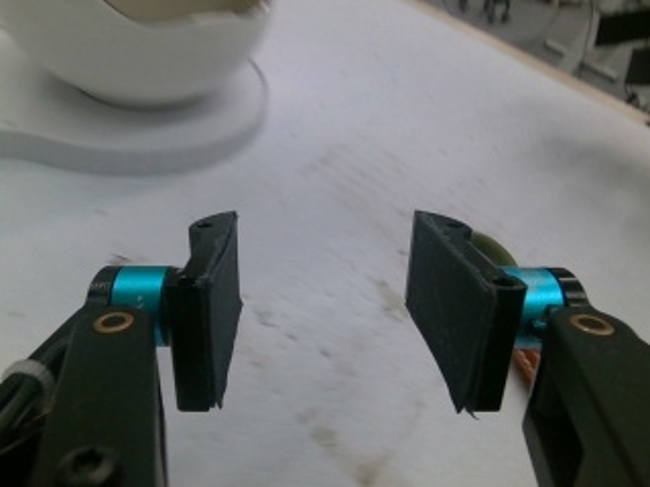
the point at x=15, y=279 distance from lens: 0.15 meters
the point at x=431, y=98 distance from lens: 0.37 meters
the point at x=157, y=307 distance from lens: 0.08 meters
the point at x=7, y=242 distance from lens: 0.16 meters
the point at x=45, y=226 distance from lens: 0.17 meters
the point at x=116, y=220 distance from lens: 0.19 meters
